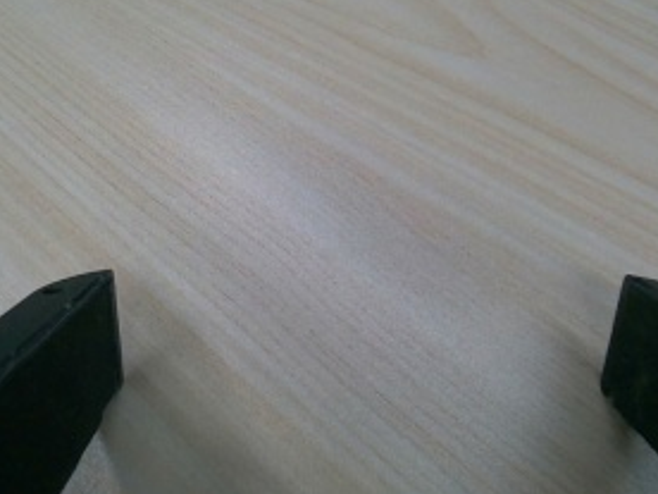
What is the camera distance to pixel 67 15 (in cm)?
14.3

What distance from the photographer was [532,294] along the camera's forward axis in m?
0.108

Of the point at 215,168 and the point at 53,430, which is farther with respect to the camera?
the point at 215,168

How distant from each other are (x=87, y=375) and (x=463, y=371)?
67 mm

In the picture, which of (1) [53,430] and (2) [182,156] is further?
(2) [182,156]

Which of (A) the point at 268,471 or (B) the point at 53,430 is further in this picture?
(A) the point at 268,471

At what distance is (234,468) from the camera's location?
90 millimetres

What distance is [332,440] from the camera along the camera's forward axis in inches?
3.67

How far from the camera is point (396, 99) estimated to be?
0.432 feet

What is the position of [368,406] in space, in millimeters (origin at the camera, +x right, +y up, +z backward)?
(7, -30, -96)

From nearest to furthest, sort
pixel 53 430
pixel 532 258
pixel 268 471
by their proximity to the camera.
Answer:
pixel 53 430, pixel 268 471, pixel 532 258

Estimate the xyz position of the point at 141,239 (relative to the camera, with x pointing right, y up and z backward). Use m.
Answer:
(-0.041, 0.002, -0.111)

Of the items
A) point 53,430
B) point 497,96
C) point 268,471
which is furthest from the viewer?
point 497,96

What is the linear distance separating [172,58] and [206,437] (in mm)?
97

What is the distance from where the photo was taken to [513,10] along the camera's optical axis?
0.148 metres

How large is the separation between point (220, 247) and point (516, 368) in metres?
0.065

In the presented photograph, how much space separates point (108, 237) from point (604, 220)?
0.109 meters

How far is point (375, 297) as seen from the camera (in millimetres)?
106

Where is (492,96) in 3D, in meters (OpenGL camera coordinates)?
(0.041, 0.038, -0.133)

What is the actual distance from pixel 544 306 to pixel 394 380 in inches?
1.38

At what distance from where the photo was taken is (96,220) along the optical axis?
4.43 inches

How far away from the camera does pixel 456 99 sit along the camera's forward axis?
5.20 inches
